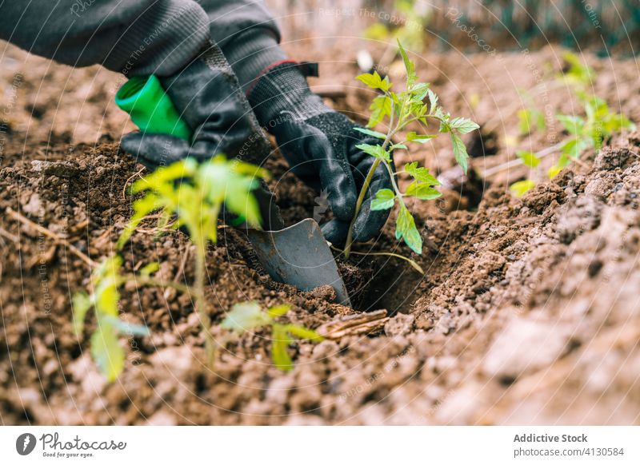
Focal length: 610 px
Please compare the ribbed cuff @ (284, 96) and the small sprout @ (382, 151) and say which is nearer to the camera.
the small sprout

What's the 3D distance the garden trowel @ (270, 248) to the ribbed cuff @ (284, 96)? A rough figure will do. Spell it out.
fifteen centimetres

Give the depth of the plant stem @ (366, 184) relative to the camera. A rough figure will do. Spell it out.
fifty-three centimetres

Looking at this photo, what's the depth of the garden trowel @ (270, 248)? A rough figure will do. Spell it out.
fifty-five centimetres

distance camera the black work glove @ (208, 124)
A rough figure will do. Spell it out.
fifty-one centimetres

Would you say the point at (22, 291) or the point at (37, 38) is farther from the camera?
the point at (37, 38)

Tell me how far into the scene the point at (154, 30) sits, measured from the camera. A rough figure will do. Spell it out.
fifty-two centimetres

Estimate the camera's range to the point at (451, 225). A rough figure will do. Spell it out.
fifty-nine centimetres

